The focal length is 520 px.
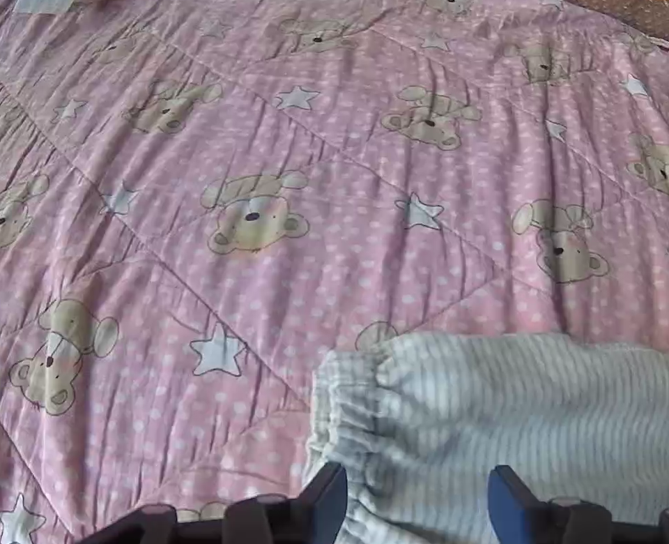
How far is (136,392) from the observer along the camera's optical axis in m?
0.23

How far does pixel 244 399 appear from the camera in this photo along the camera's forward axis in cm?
22.6

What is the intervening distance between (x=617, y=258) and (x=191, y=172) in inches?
10.10

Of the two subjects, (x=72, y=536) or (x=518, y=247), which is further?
(x=518, y=247)

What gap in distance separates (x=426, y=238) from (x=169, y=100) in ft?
0.69

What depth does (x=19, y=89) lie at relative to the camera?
37.5 cm

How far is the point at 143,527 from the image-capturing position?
8.4 centimetres

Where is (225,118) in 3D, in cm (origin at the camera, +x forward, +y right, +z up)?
(33.3, -7.4, 10.3)

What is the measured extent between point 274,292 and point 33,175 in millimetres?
205

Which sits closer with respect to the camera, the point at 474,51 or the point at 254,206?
the point at 254,206

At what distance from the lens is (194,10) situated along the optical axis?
0.41 meters

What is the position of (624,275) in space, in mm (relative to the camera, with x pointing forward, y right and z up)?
(266, 164, 3)

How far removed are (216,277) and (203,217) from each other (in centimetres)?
4.3

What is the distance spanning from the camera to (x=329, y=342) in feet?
0.80

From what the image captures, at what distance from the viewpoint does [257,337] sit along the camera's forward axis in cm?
24.3

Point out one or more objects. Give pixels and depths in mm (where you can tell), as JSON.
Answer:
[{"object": "striped grey trousers", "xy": [609, 429]}, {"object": "pink bear-print quilt", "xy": [343, 163], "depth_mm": 308}]

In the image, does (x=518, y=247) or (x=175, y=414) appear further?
(x=518, y=247)

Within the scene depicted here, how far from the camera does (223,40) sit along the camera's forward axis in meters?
0.39
